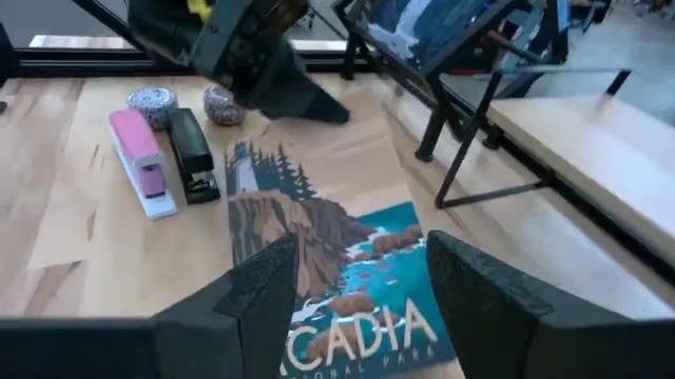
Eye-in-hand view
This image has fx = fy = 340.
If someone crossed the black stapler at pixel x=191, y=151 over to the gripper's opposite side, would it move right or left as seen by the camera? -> right
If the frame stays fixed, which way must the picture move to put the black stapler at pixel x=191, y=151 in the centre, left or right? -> right
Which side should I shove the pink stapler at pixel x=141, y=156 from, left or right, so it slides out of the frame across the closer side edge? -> right
